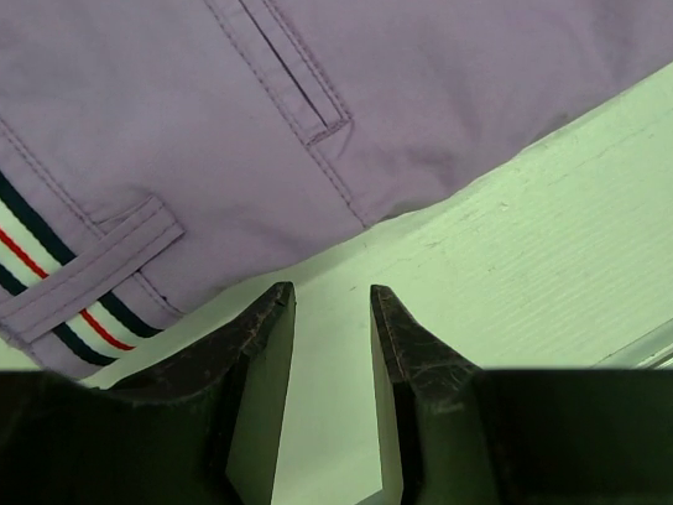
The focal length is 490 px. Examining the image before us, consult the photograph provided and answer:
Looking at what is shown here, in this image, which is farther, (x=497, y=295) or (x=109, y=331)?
(x=497, y=295)

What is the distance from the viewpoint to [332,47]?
0.145m

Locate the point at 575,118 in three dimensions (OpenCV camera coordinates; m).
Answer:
(0.086, -0.048, 0.170)

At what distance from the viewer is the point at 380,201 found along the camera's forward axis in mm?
157

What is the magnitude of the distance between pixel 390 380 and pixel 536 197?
135mm

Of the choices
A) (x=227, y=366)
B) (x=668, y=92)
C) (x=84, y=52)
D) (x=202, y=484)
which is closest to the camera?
(x=202, y=484)

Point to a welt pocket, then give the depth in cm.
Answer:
[272, 57], 14.2 cm

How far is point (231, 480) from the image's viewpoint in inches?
2.84

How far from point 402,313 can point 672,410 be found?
3.36 inches

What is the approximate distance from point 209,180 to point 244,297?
0.053 meters

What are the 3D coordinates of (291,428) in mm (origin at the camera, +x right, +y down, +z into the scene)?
(-18, 72, 200)

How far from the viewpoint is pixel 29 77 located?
0.464ft

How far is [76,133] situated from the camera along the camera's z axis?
142 mm

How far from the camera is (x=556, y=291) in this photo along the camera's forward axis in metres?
0.199

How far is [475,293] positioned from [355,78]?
0.098m

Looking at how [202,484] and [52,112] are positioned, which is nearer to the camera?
[202,484]

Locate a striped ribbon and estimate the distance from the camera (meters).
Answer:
(37,250), 0.146 meters

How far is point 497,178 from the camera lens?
0.181m

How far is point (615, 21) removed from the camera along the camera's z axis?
15.7cm
